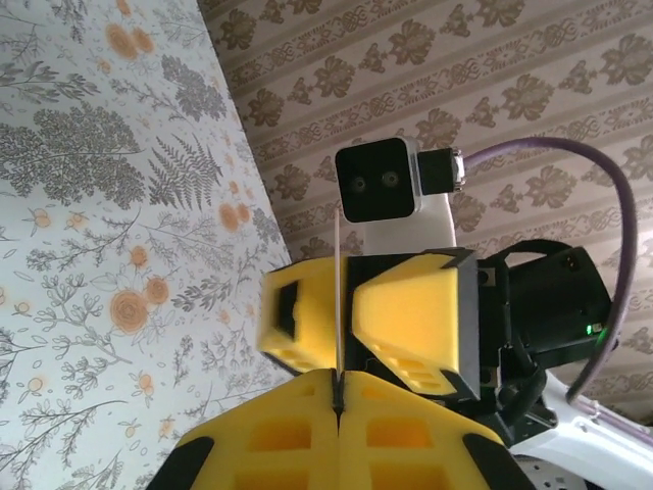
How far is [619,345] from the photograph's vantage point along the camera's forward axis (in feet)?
2.063

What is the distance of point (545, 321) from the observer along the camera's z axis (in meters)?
0.227

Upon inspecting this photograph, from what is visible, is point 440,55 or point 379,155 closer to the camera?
point 379,155

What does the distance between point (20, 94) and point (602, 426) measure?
542 millimetres

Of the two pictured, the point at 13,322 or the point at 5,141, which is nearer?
the point at 13,322

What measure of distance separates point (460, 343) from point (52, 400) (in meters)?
0.299

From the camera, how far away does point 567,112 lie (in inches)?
22.69

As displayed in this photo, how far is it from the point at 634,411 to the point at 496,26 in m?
0.651

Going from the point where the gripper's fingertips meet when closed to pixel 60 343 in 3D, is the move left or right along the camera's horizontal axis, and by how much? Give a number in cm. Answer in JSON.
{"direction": "left", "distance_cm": 20.7}

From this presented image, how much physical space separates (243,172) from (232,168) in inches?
1.23

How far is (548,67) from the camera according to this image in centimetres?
57.0

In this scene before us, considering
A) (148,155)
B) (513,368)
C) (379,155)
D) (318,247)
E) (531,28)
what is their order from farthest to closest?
(318,247), (531,28), (148,155), (513,368), (379,155)

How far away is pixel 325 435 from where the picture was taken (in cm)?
6.4

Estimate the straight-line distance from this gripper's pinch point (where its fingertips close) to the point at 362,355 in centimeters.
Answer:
10.3

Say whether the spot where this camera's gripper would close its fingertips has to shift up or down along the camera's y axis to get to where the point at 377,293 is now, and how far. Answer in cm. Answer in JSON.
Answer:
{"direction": "up", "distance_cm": 2.0}

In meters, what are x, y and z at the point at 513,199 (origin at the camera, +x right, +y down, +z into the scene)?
(0.288, -0.072, 0.620)

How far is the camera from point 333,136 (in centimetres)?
68.9

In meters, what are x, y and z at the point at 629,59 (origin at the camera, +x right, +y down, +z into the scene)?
(0.410, -0.255, 0.540)

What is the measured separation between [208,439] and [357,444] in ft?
0.077

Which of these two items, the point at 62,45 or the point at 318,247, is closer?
the point at 62,45

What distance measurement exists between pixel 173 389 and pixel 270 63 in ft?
1.814

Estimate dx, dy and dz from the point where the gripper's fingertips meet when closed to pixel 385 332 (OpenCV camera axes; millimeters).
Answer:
(15, -8, 28)

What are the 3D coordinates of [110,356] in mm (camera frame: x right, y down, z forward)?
(-186, 94, 334)

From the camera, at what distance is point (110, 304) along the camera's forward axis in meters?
0.347

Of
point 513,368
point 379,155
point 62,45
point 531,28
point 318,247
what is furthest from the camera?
point 318,247

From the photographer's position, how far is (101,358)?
12.83 inches

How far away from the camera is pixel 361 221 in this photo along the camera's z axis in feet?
0.710
